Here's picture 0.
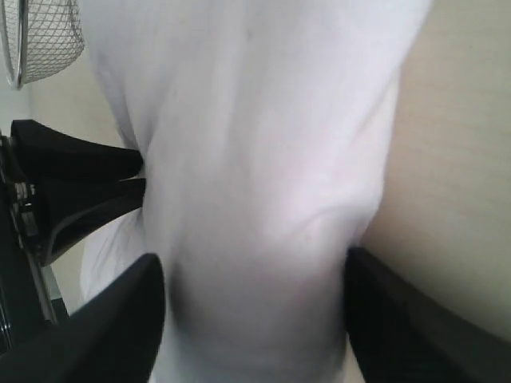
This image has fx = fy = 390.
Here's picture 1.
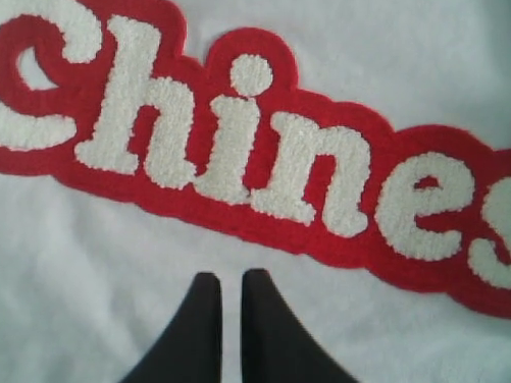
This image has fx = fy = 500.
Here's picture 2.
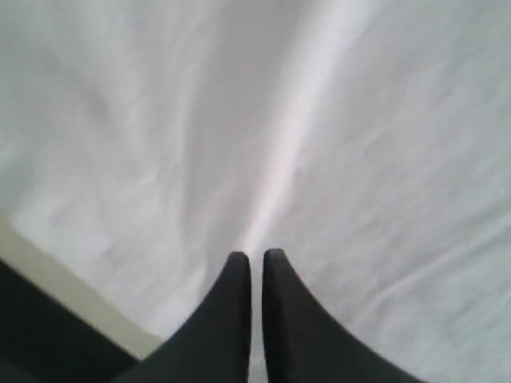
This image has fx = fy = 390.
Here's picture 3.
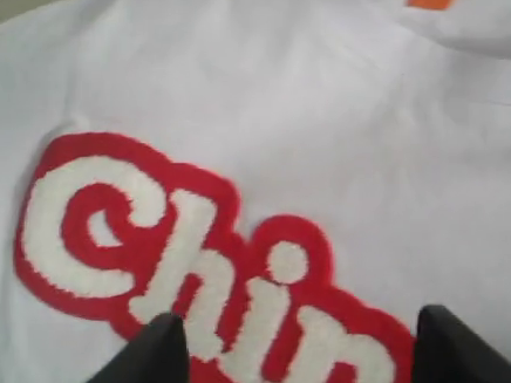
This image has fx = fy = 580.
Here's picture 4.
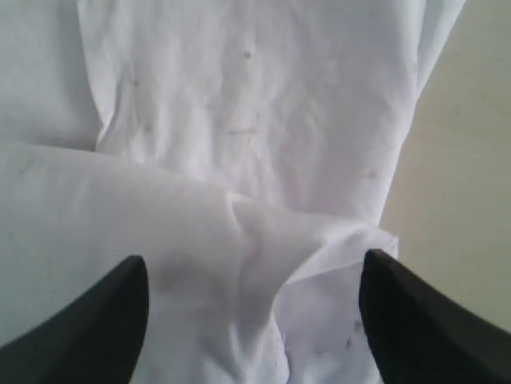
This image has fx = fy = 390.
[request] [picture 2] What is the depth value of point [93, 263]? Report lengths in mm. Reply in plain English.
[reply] It's 183 mm away.
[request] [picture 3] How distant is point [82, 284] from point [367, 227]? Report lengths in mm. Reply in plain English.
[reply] Roughly 137 mm in a straight line.
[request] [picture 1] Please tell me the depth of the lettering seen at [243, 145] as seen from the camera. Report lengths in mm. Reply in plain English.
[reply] The lettering seen at [243, 145] sits about 210 mm away.
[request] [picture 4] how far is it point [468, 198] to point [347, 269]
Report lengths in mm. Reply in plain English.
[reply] Around 64 mm.
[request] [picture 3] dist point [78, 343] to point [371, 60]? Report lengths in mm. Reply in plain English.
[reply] Around 183 mm, point to point.
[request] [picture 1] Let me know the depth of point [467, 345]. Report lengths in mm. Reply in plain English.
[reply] Estimated at 212 mm.
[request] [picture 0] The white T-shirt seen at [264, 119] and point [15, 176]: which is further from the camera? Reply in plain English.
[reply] Probably point [15, 176].
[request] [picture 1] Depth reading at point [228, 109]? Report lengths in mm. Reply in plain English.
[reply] The depth is 210 mm.
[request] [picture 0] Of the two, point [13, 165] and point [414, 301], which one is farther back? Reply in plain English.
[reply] Point [13, 165] is farther.
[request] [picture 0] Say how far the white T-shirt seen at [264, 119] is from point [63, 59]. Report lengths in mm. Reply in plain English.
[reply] roughly 305 mm
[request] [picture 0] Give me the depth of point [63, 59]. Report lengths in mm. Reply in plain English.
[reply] It's 346 mm away.
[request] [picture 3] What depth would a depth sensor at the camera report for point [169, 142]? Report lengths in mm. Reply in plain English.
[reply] Approximately 273 mm.
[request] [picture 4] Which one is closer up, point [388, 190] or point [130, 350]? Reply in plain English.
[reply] Point [130, 350] is closer.
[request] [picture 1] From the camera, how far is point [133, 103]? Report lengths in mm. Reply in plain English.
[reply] Maybe 208 mm.
